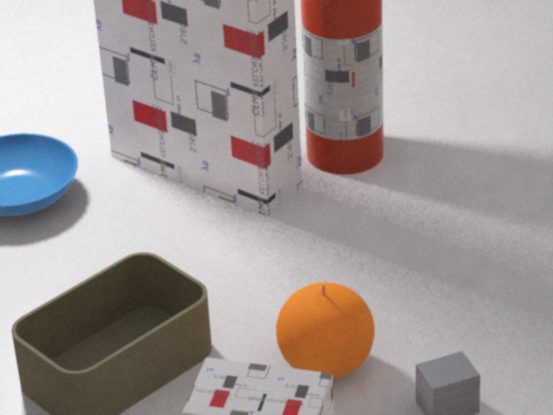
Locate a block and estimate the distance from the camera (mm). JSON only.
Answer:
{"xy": [448, 386], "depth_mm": 1414}

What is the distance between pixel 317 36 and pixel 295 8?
0.358 metres

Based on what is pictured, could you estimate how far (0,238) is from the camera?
1668 mm

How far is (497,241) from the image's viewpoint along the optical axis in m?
1.631

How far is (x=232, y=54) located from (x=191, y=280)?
0.220 metres

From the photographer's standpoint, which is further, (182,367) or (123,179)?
(123,179)

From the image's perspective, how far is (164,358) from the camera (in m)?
1.474

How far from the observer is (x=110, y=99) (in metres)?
1.729

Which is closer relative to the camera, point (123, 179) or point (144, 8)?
point (144, 8)

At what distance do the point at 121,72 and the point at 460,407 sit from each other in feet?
1.607

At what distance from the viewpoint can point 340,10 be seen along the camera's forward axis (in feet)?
5.330

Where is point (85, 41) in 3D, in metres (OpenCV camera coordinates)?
(-0.208, -0.182, 1.961)

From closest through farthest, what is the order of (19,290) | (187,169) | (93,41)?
(19,290)
(187,169)
(93,41)

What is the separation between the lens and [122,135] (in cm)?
174.5

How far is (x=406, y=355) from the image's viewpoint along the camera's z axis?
4.941 feet

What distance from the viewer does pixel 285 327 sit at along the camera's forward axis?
57.28 inches

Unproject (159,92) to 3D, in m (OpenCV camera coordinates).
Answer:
(-0.110, -0.107, 1.681)

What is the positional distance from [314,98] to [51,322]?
1.172ft
